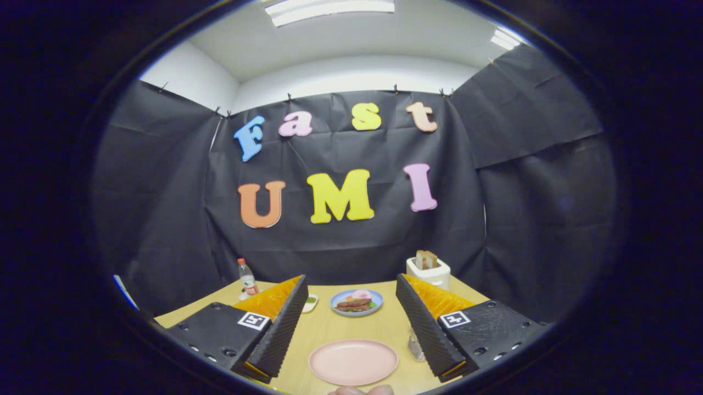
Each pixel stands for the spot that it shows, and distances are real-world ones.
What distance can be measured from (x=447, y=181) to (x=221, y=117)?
1.711 metres

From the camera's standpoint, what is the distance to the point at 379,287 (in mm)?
730

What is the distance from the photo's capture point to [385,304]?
552 millimetres

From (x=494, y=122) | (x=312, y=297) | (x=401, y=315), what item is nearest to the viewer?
(x=401, y=315)

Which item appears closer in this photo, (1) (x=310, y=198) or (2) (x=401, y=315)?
(2) (x=401, y=315)

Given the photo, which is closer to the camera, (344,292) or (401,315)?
(401,315)

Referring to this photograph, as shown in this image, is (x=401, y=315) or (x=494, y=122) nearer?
(x=401, y=315)

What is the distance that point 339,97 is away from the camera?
3.305 ft

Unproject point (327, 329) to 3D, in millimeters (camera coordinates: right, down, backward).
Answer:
(-89, 453, -399)

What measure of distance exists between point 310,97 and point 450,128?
100.6cm

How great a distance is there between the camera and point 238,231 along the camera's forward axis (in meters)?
0.831

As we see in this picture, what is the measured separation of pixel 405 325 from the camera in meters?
0.394

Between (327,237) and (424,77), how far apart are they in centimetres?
176.5

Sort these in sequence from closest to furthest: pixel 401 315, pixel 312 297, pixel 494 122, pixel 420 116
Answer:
pixel 401 315 → pixel 312 297 → pixel 494 122 → pixel 420 116

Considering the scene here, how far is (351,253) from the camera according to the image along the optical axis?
86.9cm

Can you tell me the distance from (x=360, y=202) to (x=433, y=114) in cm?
91.9

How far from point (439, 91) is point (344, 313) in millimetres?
1813

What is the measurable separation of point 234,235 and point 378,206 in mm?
843

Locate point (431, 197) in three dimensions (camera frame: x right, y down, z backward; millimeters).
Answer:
(426, -27, -937)

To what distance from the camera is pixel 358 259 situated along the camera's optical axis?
2.847 feet

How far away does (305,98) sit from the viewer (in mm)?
989

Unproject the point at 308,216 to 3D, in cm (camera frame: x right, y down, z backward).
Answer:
(-24.7, 8.6, -88.6)

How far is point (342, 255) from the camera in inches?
34.09
